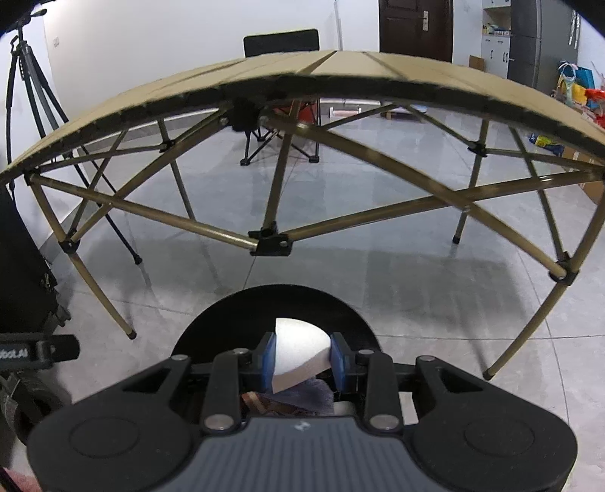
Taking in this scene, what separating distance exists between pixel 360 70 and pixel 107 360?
2.493 ft

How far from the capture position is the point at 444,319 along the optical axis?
1.933 feet

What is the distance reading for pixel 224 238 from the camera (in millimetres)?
311

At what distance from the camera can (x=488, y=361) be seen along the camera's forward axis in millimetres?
500

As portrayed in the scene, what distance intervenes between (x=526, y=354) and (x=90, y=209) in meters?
1.763

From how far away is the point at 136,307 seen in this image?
2.205 ft

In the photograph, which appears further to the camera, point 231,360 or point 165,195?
point 165,195

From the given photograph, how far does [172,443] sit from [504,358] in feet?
1.849

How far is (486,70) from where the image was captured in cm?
244.6

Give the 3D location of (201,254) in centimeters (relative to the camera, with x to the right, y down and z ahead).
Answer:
(-30.5, -5.9, 79.8)

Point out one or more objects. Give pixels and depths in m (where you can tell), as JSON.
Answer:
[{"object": "tripod", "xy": [30, 86]}, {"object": "tan folding table", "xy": [321, 72], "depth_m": 0.136}, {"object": "open black trash bin", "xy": [212, 322], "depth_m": 0.316}]

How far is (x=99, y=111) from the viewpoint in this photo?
0.790ft

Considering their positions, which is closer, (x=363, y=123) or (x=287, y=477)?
(x=287, y=477)

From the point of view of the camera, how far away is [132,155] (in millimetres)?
1585

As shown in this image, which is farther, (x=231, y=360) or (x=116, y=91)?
(x=116, y=91)

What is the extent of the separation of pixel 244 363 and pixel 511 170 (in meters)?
1.626

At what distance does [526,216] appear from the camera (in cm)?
84.6

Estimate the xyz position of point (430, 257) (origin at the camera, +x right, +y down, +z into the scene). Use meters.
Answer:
(0.353, -0.047, 0.727)
